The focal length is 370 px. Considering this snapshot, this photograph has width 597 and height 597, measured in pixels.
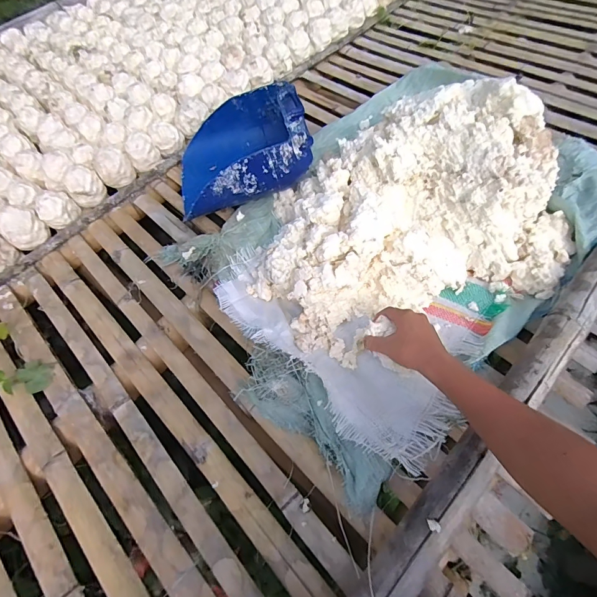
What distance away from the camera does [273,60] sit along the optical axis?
3.535 feet

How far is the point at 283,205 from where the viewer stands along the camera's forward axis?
0.851m

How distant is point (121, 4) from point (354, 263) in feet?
4.539

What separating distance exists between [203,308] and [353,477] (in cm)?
42.9

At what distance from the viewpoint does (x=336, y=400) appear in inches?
22.74

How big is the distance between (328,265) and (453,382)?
280 millimetres

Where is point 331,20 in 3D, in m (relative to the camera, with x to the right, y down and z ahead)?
(0.104, -0.872, 1.157)

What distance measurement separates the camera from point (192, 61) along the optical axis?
3.574 feet

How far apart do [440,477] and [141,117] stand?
1.045 meters

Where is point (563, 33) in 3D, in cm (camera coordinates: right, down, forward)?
(76.5, -76.3, 106.5)

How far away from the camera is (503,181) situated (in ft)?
2.076

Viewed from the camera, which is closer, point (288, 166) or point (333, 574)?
point (333, 574)

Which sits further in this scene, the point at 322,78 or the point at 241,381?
the point at 322,78

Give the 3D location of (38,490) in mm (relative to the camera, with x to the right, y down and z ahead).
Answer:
(-426, 315, 604)

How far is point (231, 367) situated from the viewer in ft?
2.193

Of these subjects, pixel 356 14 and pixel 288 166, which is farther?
pixel 356 14

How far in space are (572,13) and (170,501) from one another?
1658 mm

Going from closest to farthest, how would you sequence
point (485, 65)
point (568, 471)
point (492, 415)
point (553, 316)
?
point (568, 471)
point (492, 415)
point (553, 316)
point (485, 65)

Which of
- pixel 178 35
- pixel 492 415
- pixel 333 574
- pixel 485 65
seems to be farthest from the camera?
pixel 178 35

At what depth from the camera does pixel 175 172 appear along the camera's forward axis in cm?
97.3

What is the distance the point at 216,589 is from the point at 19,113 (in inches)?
47.93

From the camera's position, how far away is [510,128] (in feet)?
2.099

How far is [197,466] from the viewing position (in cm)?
59.7
